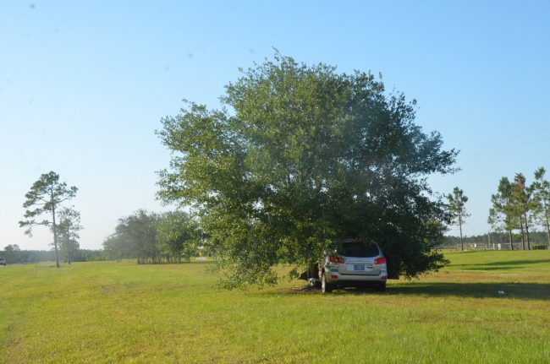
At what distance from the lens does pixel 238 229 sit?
17.8 m

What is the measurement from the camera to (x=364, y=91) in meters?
18.6

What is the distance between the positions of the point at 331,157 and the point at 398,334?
9.73 metres

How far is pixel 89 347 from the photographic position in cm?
921

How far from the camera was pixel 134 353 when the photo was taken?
8430 mm

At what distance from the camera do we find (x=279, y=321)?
35.2ft

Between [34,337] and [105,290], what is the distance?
14.7m

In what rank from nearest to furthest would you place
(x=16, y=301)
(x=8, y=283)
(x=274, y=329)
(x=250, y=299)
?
(x=274, y=329)
(x=250, y=299)
(x=16, y=301)
(x=8, y=283)

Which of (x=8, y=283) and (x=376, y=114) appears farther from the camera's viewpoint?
(x=8, y=283)

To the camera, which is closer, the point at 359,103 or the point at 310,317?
the point at 310,317

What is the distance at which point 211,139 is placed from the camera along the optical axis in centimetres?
1803

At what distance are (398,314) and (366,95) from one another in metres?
9.76

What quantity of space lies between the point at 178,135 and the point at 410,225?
9.20 meters

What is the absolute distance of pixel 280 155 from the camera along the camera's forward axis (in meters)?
17.1

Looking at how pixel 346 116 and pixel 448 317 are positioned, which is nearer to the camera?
pixel 448 317

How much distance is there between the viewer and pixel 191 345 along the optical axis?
8.69 m

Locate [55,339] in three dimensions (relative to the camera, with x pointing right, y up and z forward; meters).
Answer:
(-4.47, -3.22, 10.29)

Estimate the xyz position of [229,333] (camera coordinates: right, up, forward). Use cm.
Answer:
(-87, -291, 971)

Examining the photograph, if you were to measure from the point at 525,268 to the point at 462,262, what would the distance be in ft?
48.2

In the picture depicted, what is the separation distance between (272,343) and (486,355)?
11.0 ft

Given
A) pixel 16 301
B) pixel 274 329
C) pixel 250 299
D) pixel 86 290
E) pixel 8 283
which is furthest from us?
pixel 8 283

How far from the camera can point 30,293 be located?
25.7 metres

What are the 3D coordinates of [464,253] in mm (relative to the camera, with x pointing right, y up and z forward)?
(28620, -10885, 76500)
